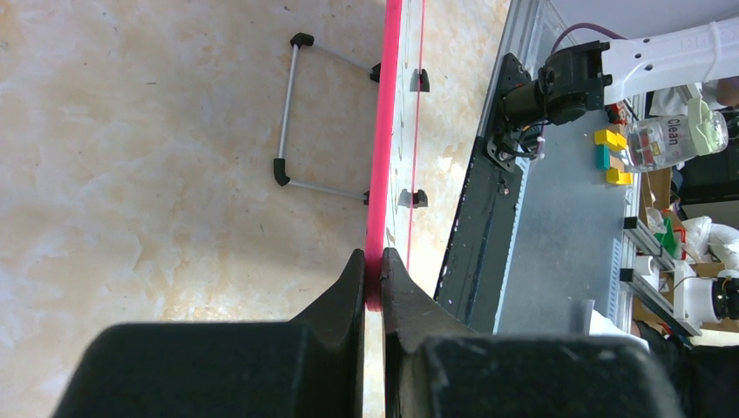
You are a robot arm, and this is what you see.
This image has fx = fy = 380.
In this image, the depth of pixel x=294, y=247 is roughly 35.5 cm.
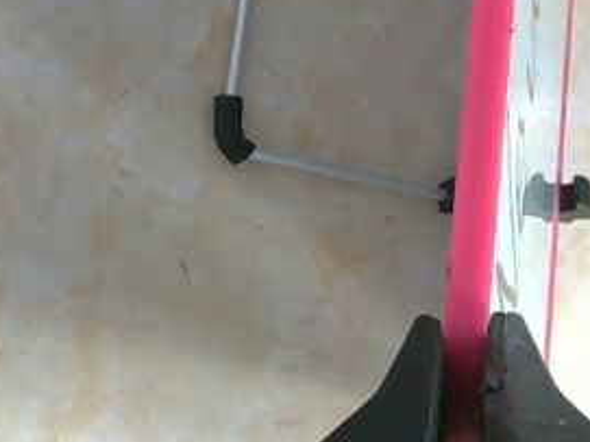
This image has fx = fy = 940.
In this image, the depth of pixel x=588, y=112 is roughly 45.8 cm.
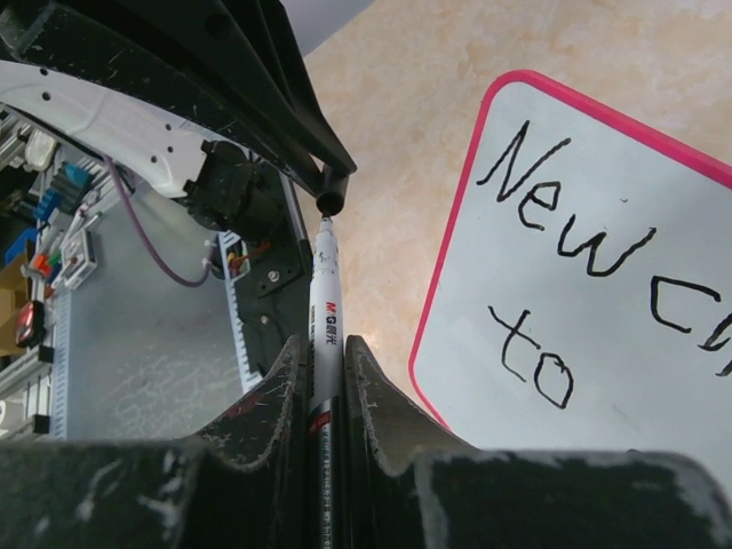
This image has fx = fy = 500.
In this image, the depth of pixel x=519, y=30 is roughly 54.9 cm.
